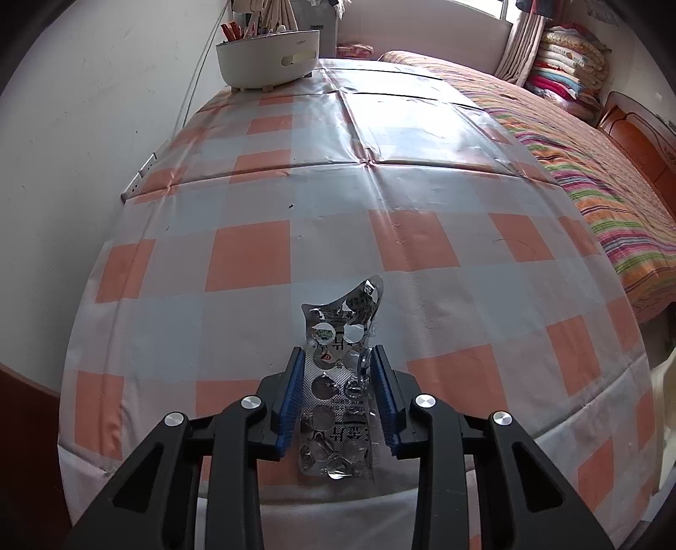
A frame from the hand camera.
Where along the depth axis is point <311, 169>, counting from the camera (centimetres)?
21.3 centimetres
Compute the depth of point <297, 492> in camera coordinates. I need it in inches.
3.6 inches
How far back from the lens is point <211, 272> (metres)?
0.153 metres
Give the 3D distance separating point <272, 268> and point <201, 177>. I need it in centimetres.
14.3 centimetres
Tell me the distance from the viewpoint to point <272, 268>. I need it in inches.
6.1 inches
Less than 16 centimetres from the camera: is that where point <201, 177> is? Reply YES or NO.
NO
